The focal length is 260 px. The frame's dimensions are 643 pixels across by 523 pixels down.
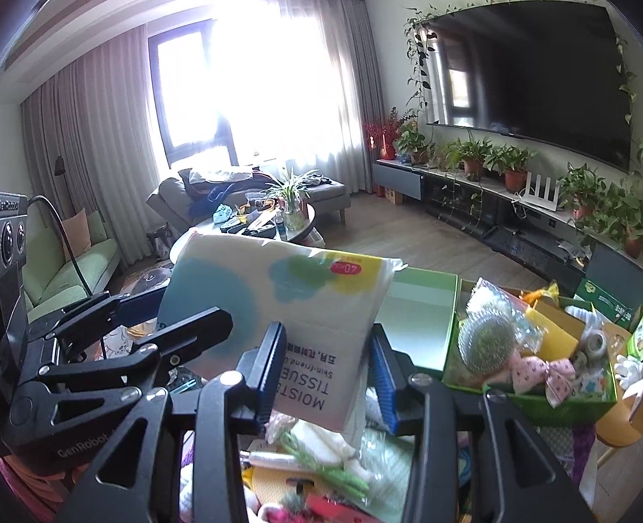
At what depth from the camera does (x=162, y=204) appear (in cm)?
142.1

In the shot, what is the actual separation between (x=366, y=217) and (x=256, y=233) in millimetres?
1369

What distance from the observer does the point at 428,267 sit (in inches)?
55.44

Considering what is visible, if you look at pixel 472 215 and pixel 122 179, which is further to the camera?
pixel 122 179

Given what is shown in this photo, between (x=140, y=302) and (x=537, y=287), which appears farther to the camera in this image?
(x=537, y=287)

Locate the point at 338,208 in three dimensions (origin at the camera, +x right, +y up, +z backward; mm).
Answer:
(130, 415, -1978)

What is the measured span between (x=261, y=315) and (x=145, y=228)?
2.569 m

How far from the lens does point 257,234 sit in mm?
969

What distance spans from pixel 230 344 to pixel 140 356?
53mm

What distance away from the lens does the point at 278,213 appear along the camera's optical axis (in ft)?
3.323

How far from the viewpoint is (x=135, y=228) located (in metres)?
2.011

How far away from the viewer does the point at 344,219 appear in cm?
217.1

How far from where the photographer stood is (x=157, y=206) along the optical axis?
1.414 m

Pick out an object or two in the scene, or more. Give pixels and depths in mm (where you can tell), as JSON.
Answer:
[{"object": "steel scrubber", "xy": [488, 340], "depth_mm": 240}, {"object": "pink bow", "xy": [542, 369]}, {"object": "open green box", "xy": [450, 302]}]

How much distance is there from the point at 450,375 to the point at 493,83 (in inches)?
68.84

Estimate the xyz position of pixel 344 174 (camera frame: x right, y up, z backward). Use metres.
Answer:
(0.244, 0.912, -2.597)

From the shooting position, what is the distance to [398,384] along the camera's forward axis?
0.074m

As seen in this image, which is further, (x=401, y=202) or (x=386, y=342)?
(x=401, y=202)
